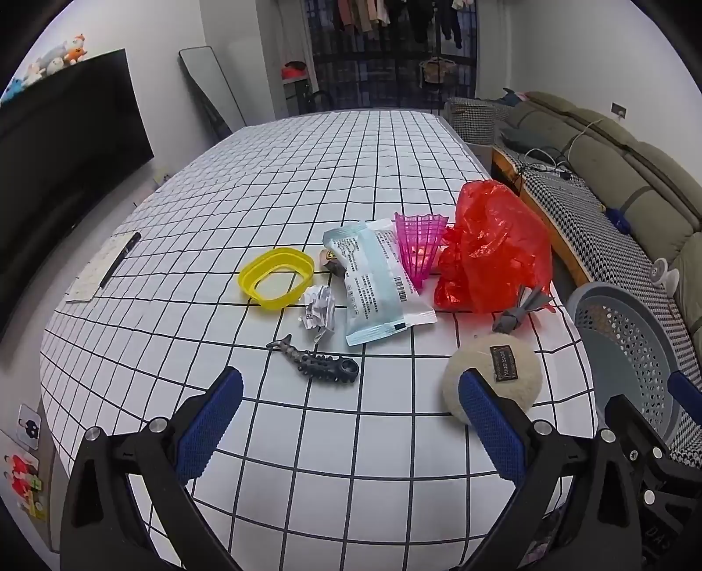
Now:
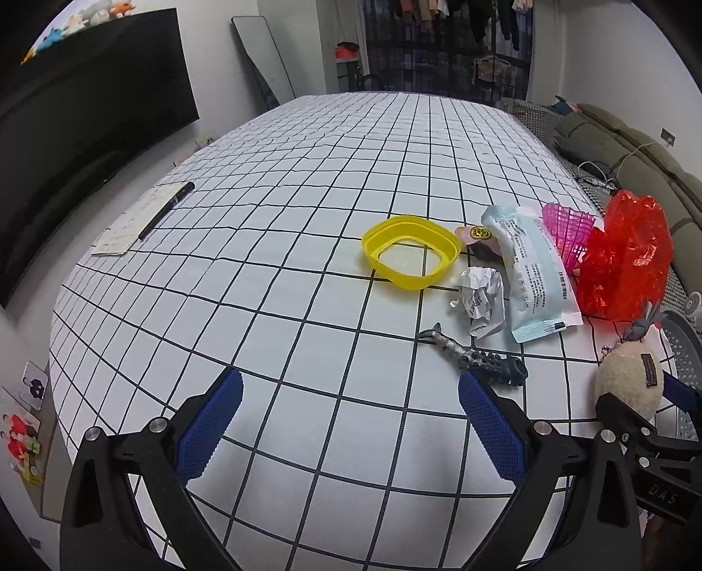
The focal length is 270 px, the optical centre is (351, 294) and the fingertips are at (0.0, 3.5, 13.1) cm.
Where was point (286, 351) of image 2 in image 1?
[189, 364]
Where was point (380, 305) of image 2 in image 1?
[250, 324]
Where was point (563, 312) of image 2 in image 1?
[406, 314]
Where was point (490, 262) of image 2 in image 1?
[340, 277]
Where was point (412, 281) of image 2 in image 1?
[270, 303]
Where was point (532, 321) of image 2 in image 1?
[369, 325]
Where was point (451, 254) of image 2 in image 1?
[310, 275]
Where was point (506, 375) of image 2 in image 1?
[332, 373]
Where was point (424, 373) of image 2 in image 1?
[273, 374]
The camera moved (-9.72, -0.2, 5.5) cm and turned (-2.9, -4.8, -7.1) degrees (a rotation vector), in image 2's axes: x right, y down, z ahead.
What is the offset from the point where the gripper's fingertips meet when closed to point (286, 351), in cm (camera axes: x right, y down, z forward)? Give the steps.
Same point in image 1: (189, 364)
Lens distortion: too large to triangulate
Depth by eye ≈ 17.4 cm
Right of the camera ≈ -4.4 cm
Down from the camera ≈ 3.8 cm
Offset = (right, down, depth) - fingertips = (-4.4, 3.8, 17.4) - (0.0, 3.5, 13.1) = (-4.4, 0.3, 4.3) cm
Is that point where the fingertips would close? no
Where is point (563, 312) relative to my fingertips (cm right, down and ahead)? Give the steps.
Same point in image 1: (406, 314)
Lens distortion: too large to triangulate
Depth by eye ≈ 15.4 cm
Right of the camera ≈ 15.7 cm
Down from the camera ≈ 1.4 cm
Offset = (right, down, depth) - fingertips = (15.7, 1.4, 15.4) - (0.0, 3.5, 13.1) = (15.7, -2.1, 2.3) cm
Is that point where the fingertips would close? no
